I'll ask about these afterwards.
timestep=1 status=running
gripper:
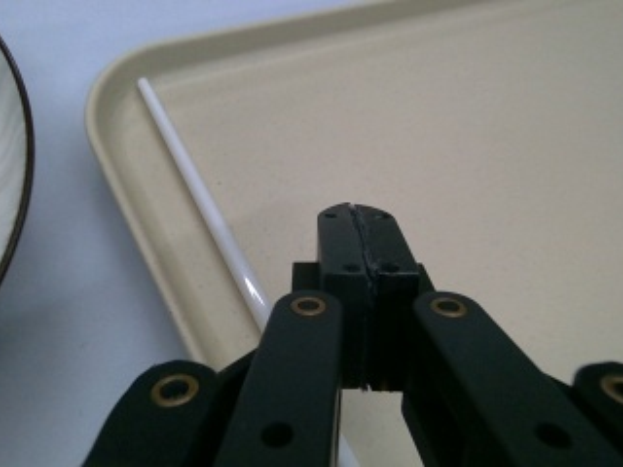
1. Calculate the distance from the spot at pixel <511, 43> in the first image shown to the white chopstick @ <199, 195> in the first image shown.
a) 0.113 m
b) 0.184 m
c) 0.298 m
b
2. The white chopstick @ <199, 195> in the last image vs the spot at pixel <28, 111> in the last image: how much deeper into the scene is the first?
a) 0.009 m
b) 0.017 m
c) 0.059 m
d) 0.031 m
d
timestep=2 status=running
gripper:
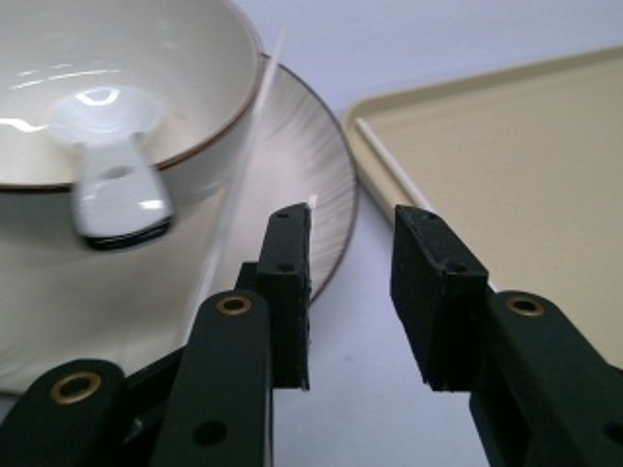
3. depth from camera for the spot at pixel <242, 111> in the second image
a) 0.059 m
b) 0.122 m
b
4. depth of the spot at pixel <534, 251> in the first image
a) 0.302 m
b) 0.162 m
b
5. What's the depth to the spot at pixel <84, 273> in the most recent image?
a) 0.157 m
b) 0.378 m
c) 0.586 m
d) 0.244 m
a
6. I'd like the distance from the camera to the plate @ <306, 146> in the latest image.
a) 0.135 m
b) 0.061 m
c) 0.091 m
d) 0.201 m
d
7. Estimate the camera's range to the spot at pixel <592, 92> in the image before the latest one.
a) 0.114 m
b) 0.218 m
b
